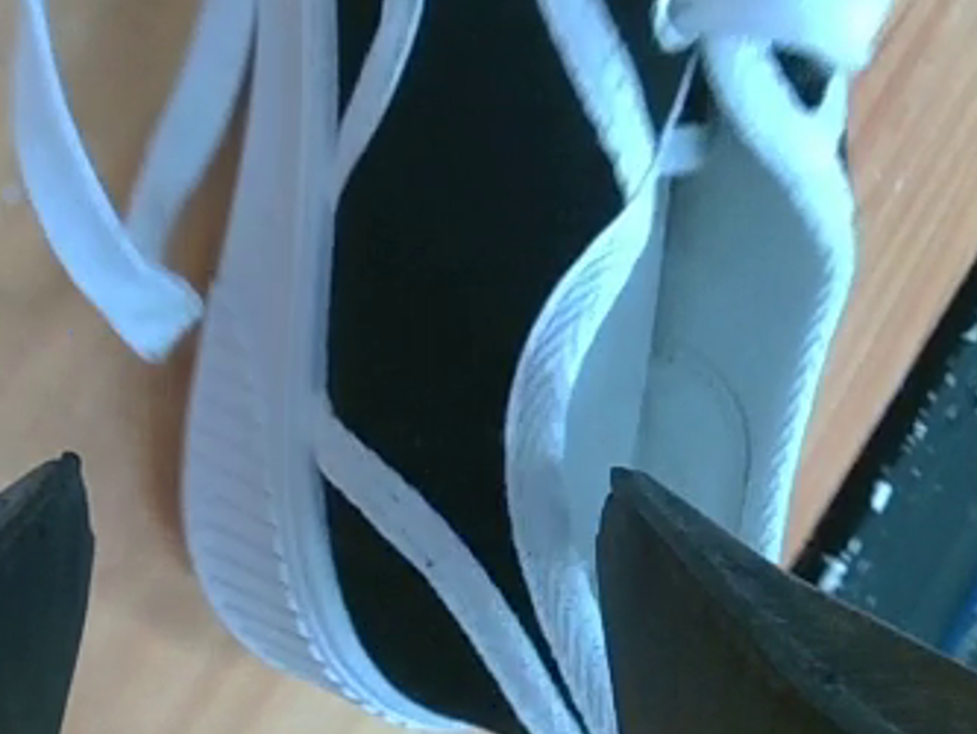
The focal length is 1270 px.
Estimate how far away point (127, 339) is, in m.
0.20
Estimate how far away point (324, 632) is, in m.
0.19
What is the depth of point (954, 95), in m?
0.30
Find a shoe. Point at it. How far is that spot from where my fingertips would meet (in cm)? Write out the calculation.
Where the fingertips would meet: pixel (342, 490), depth ≈ 14.9 cm
Shoe: pixel (544, 33), depth ≈ 15.7 cm
Forward = object depth − fingertip depth = 15.7 − 14.9 = 0.8 cm
Right of the fingertips ≈ 2.5 cm
Down from the fingertips ≈ -5.5 cm
Straight-line distance = √(forward² + right² + down²) = √(0.8² + 2.5² + (-5.5)²) = 6.1 cm
